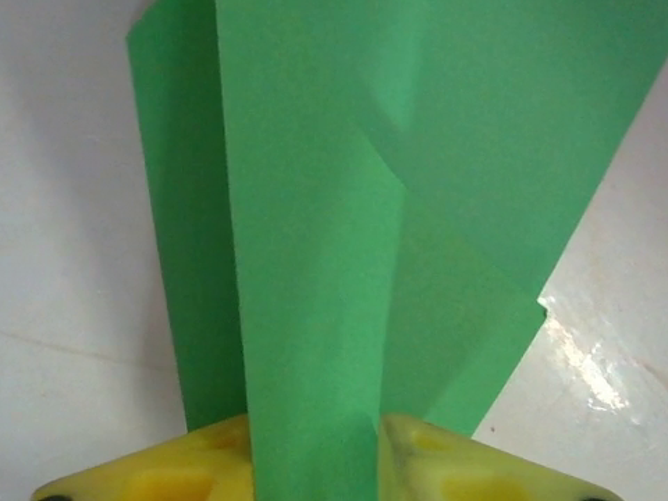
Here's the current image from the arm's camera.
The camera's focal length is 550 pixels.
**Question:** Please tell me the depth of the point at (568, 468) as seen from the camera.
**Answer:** 108 millimeters

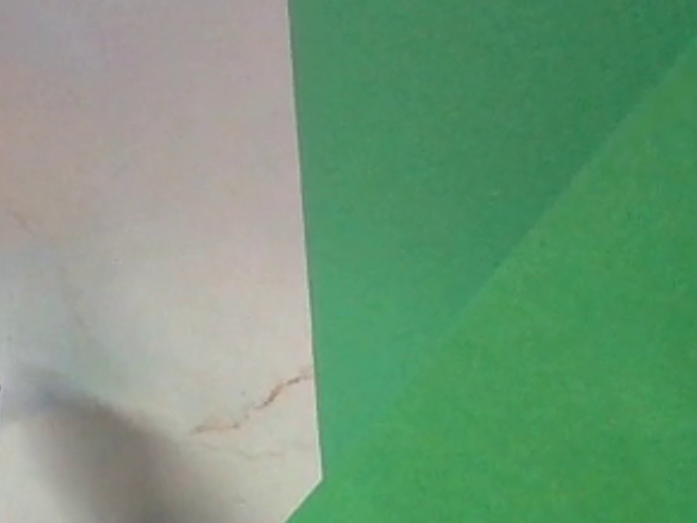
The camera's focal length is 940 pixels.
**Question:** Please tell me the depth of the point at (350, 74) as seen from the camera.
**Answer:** 99 millimeters

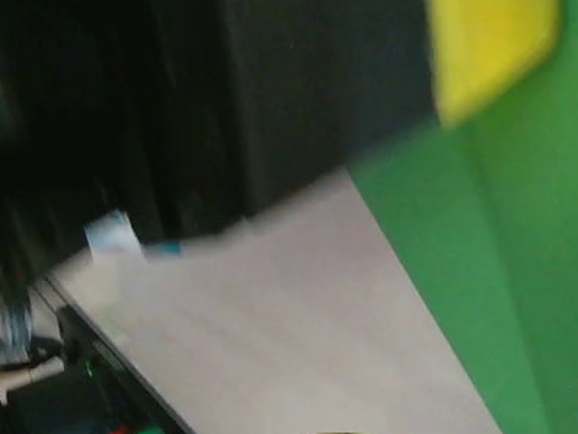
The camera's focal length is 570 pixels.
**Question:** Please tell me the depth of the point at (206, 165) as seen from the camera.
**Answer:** 91 millimeters

